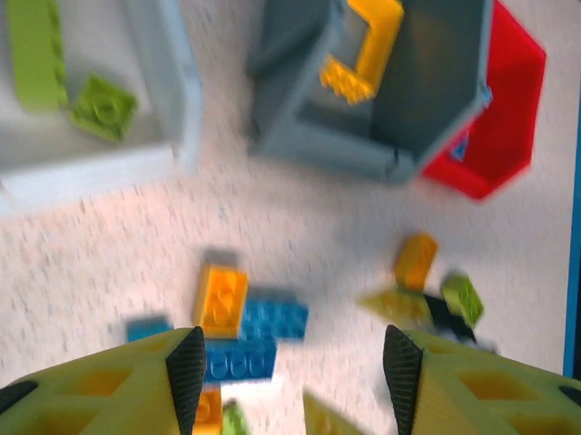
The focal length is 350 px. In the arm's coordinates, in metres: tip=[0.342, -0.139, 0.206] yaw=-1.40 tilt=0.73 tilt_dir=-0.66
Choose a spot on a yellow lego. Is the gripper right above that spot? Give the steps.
Yellow lego: pixel (221, 298)
Where the gripper would land: (151, 261)
Gap right in the picture ≈ 0.046 m
Gap up in the picture ≈ -0.028 m
Picture right, in the arm's axes = (cos(yaw), sin(yaw)) = (cos(-1.40), sin(-1.40)) = (0.170, -0.985)
Picture up, in the arm's axes = (-sin(yaw), cos(yaw)) = (0.985, 0.170)
Move = gap right × picture right + gap up × picture up = 0.046 × (0.170, -0.985) + (-0.028) × (0.985, 0.170) = (-0.020, -0.050) m
New position = tip + move = (0.342, -0.139) + (-0.020, -0.050) = (0.322, -0.189) m
Length of the move = √((-0.020)² + (-0.050)²) = 0.054 m
Lined up (within 0.02 m)? 0.054 ≥ 0.02, so no
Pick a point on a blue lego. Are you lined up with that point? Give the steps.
Blue lego: pixel (267, 319)
Where the gripper would land: (151, 261)
Gap right in the picture ≈ 0.086 m
Gap up in the picture ≈ -0.050 m
Picture right, in the arm's axes = (cos(yaw), sin(yaw)) = (cos(-1.40), sin(-1.40)) = (0.170, -0.985)
Picture up, in the arm's axes = (-sin(yaw), cos(yaw)) = (0.985, 0.170)
Move = gap right × picture right + gap up × picture up = 0.086 × (0.170, -0.985) + (-0.050) × (0.985, 0.170) = (-0.035, -0.093) m
New position = tip + move = (0.342, -0.139) + (-0.035, -0.093) = (0.307, -0.232) m
Length of the move = √((-0.035)² + (-0.093)²) = 0.099 m
Lined up (within 0.02 m)? 0.099 ≥ 0.02, so no
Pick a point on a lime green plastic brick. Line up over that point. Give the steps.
Lime green plastic brick: pixel (103, 111)
Where the gripper would land: (151, 261)
Gap right in the picture ≈ -0.032 m
Gap up in the picture ≈ 0.100 m
Picture right, in the arm's axes = (cos(yaw), sin(yaw)) = (cos(-1.40), sin(-1.40)) = (0.170, -0.985)
Picture up, in the arm's axes = (-sin(yaw), cos(yaw)) = (0.985, 0.170)
Move = gap right × picture right + gap up × picture up = -0.032 × (0.170, -0.985) + 0.100 × (0.985, 0.170) = (0.093, 0.049) m
New position = tip + move = (0.342, -0.139) + (0.093, 0.049) = (0.435, -0.090) m
Length of the move = √(0.093² + 0.049²) = 0.105 m
Lined up to begin with (within 0.02 m)? 0.105 ≥ 0.02, so no
